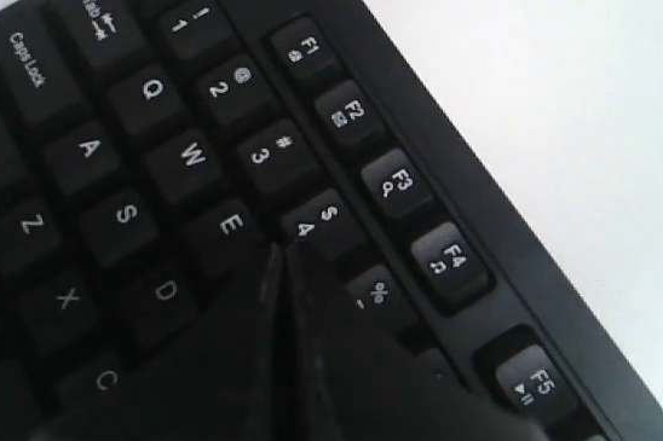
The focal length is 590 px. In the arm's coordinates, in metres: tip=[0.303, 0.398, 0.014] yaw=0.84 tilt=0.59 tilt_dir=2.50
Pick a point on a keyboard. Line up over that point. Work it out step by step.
Keyboard: at (194, 102)
Going straight down, the gripper lands at: (283, 315)
Error right in the image ≈ -0.021 m
Error up in the image ≈ 0.048 m
Image right, in the arm's axes = (cos(yaw), sin(yaw)) = (cos(0.84), sin(0.84)) = (0.667, 0.745)
Image up, in the arm's axes = (-sin(yaw), cos(yaw)) = (-0.745, 0.667)
Move = error right × image right + error up × image up = -0.021 × (0.667, 0.745) + 0.048 × (-0.745, 0.667) = (-0.050, 0.016) m
Target = tip + move = (0.303, 0.398) + (-0.050, 0.016) = (0.253, 0.414) m
Distance to move = √((-0.050)² + 0.016²) = 0.052 m
Lined up before the move (within 0.02 m)? 0.052 ≥ 0.02, so no
